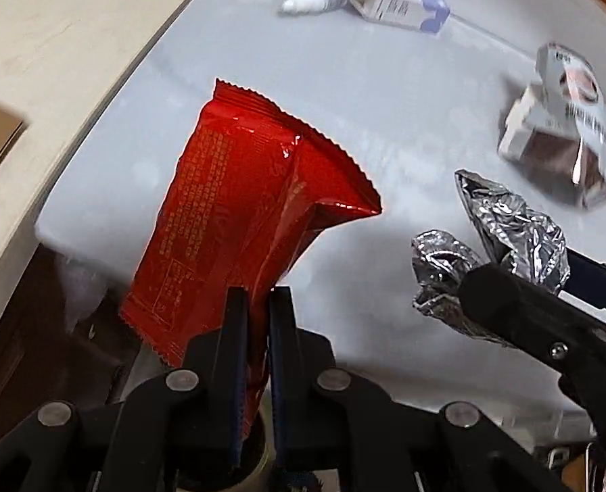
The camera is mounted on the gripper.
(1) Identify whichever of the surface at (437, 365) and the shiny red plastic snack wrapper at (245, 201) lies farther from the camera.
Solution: the surface at (437, 365)
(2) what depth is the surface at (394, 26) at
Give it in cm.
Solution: 38.4 cm
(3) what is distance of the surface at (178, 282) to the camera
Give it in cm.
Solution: 13.8 cm
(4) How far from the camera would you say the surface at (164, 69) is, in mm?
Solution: 290 mm
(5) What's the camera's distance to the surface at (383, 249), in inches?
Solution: 10.4 in
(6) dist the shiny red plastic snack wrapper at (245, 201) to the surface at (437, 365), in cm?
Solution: 17.8 cm
